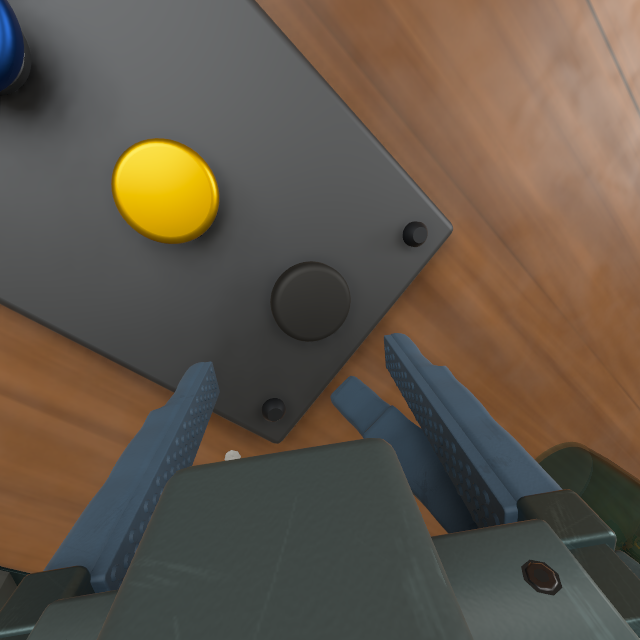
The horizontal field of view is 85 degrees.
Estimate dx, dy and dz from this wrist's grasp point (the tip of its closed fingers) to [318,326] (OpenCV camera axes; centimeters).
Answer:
(0.8, -1.7, 3.2)

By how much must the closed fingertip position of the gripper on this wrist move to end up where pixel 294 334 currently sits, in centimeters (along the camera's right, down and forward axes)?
(-0.5, -1.3, 3.0)

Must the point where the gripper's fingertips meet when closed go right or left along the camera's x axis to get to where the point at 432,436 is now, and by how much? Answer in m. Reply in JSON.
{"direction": "right", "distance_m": 0.044}

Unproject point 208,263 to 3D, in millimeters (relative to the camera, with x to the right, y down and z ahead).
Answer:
(-63, -32, 199)

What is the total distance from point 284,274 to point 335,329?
4.4 centimetres

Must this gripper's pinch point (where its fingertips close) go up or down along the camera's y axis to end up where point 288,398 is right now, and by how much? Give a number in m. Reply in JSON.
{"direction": "down", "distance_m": 0.033}

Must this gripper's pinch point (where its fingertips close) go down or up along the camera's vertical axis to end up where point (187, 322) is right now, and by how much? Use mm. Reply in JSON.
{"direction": "up", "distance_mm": 19}

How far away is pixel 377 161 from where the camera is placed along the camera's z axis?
0.681 feet

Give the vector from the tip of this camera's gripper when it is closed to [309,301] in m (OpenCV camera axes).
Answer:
(0.003, -0.031, 0.026)

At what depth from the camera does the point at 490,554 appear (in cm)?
5.3

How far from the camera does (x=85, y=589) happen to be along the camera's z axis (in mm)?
67

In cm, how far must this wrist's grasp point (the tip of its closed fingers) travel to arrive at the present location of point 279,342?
6.2

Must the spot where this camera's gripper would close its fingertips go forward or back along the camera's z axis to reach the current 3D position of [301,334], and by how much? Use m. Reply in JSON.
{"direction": "forward", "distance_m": 0.031}

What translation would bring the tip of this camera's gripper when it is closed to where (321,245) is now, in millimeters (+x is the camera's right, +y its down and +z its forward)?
(10, -66, 47)

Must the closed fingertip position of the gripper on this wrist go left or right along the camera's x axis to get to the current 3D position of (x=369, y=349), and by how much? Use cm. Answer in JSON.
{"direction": "right", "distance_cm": 4.7}

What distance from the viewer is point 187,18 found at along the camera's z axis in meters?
0.163

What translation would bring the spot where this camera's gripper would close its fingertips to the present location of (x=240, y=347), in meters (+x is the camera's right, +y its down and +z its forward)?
(-0.041, -0.004, 0.053)

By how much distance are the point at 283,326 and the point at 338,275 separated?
0.042 meters

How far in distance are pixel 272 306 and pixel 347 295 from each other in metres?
0.043

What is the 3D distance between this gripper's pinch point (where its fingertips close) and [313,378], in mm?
77
